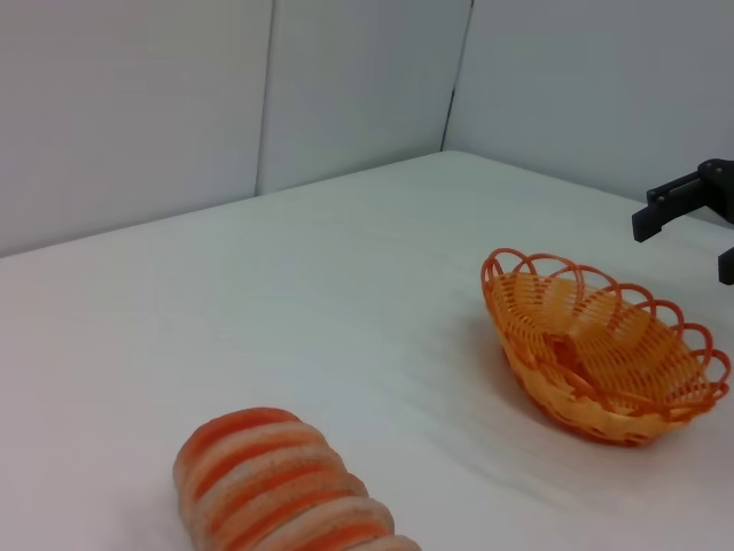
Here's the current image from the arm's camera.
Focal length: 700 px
Prompt: How far is it from pixel (x=139, y=147) over to the basket at pixel (x=574, y=402), in centimeters? Leave out the unit.
Response: 33.7

Prompt: Need depth of the basket at pixel (x=574, y=402) from the camera. (Unit: centimeters) Leave out the unit.
Response: 34.4

Prompt: Q: distance between the long bread at pixel (x=276, y=483) and pixel (x=357, y=451), in centimeters? Leave out the unit.
Response: 9.5

Prompt: Which is at a greater distance from the camera, pixel (x=141, y=26) or the long bread at pixel (x=276, y=483)?
Response: pixel (x=141, y=26)

Prompt: Work out how far pixel (x=139, y=147) is from the camera's viewpoint. (Unit: centimeters) Leave out the unit.
Response: 49.4

Prompt: What's the z-distance of pixel (x=357, y=451) from the camera, in centimeters? Leave out the unit.
Response: 32.3

Prompt: Out of pixel (x=225, y=321) and pixel (x=487, y=32), which one is the farther away?
Response: pixel (x=487, y=32)

Prompt: Which one's nearer, pixel (x=55, y=21) or pixel (x=369, y=270)?
Response: pixel (x=55, y=21)

